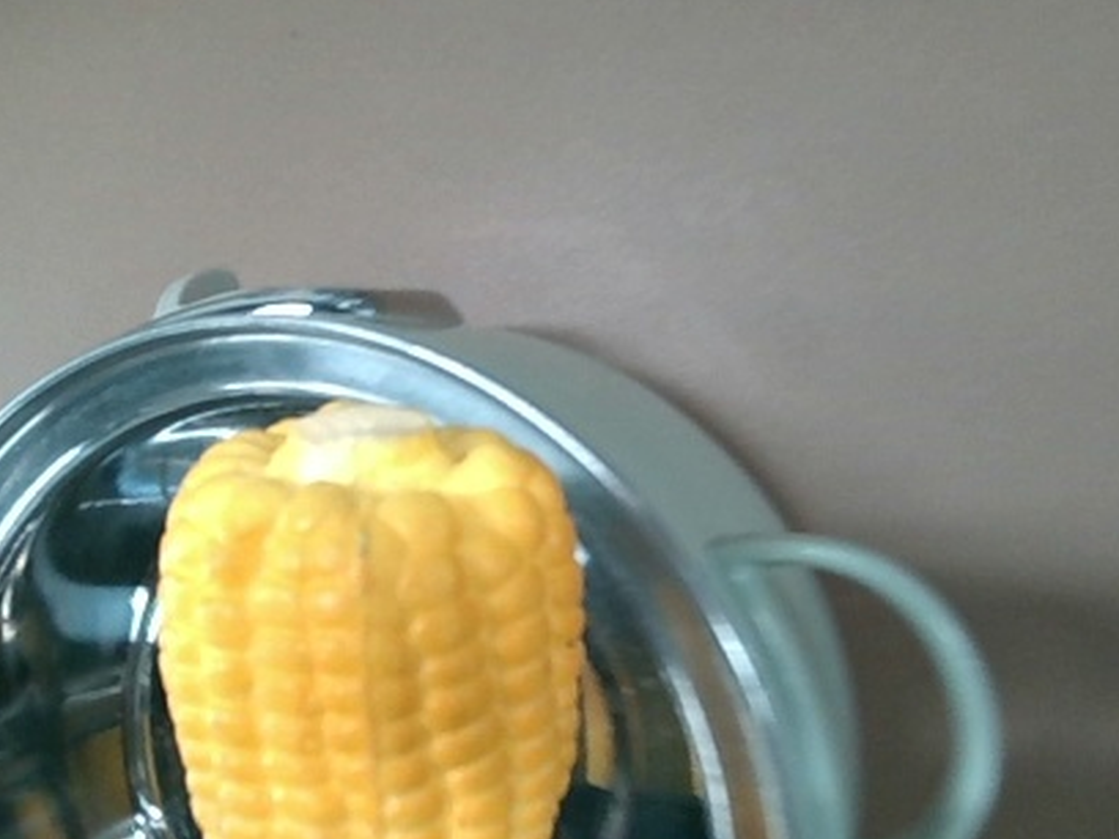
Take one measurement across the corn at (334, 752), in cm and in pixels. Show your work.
Real size ≈ 4.6 cm
Opposite edges: (182, 752), (577, 752)
Size in pixels = 577 - 182 = 395 px
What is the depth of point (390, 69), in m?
0.359
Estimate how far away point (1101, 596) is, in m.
0.287
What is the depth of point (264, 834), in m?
0.117
